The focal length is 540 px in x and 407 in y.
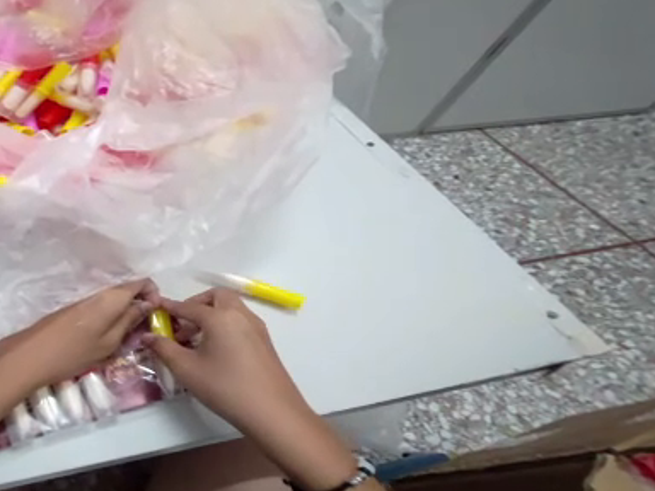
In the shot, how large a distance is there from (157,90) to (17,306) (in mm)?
221

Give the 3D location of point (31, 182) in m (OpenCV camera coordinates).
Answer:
(-0.152, -0.046, 0.261)

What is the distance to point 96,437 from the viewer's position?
0.322 meters

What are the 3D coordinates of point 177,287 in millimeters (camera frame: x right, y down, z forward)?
(-109, 45, 421)

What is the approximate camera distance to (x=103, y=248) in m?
0.316

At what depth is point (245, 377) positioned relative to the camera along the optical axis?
31.1 centimetres

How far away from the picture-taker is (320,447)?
303mm

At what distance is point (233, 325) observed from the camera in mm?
326

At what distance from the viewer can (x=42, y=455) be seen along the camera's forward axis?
11.76 inches

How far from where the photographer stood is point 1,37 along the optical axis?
1.285 ft

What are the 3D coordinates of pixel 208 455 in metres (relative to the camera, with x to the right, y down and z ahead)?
(-0.088, 0.221, 0.437)

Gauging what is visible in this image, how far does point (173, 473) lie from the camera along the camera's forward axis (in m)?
0.438

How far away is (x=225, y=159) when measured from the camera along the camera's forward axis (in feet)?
1.297
